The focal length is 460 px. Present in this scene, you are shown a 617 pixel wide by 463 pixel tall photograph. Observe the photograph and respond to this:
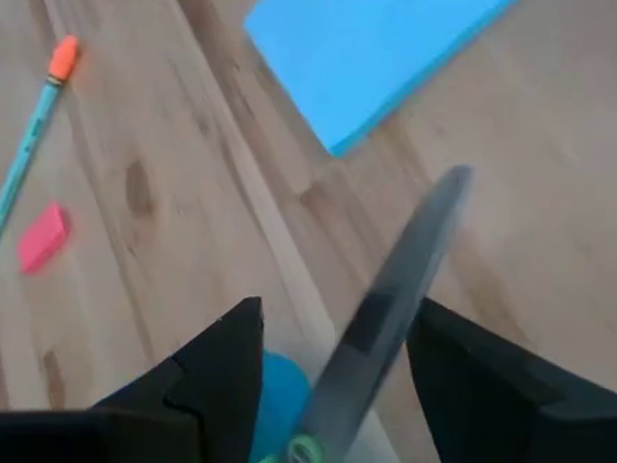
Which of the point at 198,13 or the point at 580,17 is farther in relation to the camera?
the point at 198,13

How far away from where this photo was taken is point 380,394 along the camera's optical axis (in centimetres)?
14.5

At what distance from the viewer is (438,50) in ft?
0.470

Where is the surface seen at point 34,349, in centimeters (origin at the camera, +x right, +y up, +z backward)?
(-15.5, -6.7, -25.4)

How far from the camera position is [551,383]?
0.212ft

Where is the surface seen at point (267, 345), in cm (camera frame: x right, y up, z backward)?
(-1.5, -4.2, -16.9)

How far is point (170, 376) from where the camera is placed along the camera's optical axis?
6.6 centimetres

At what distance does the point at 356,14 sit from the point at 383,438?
14.1cm

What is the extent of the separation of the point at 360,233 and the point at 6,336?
0.243 meters

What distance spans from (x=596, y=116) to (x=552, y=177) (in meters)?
0.019

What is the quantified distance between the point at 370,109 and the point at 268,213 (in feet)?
0.176

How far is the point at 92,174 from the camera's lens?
242 millimetres

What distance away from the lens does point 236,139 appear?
18.8 cm

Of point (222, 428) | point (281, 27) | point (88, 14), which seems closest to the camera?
point (222, 428)

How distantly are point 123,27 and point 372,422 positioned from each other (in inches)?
8.97

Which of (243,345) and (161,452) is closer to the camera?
(161,452)

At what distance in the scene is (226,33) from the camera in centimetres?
19.8

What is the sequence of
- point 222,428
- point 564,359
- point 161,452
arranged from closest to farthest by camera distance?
point 161,452 < point 222,428 < point 564,359

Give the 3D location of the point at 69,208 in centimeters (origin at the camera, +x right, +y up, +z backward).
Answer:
(-13.2, 1.3, -25.0)

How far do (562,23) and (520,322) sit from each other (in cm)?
8.4

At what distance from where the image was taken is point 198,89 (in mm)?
205

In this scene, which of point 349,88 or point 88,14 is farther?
point 88,14

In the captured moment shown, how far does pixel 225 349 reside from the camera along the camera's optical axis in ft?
0.251
